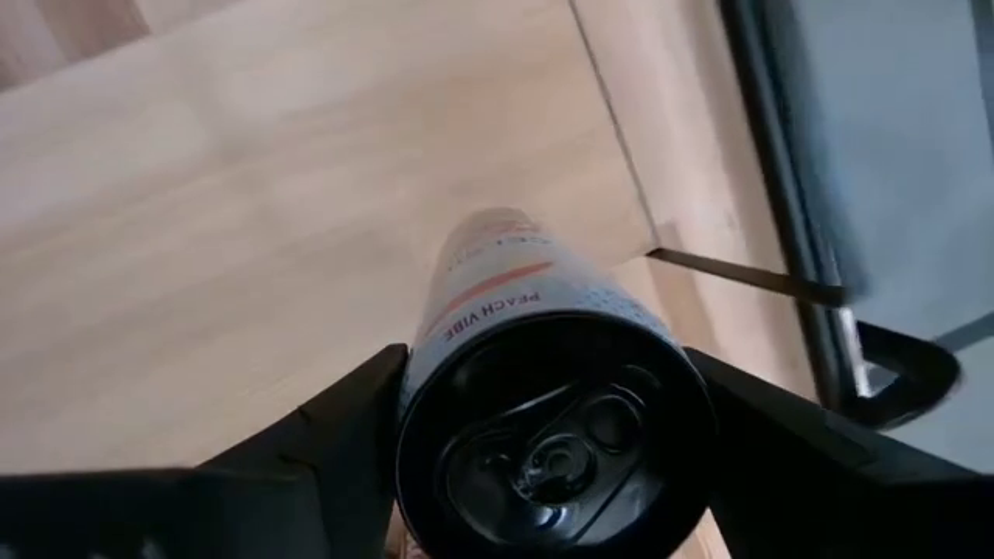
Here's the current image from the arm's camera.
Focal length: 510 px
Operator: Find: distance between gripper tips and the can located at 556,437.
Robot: 0.028m
